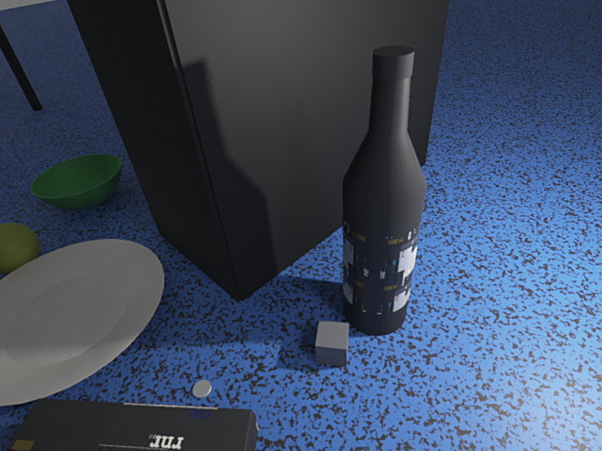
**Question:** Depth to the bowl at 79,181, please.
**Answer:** 74.3 cm.

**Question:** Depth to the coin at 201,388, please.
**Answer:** 39.7 cm.

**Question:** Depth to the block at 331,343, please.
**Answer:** 39.5 cm.

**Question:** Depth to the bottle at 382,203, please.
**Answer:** 32.0 cm.

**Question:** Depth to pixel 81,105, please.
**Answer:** 115.8 cm.

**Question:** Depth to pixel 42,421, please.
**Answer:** 34.1 cm.

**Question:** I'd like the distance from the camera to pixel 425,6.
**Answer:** 51.5 cm.

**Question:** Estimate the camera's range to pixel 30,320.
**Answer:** 48.4 cm.

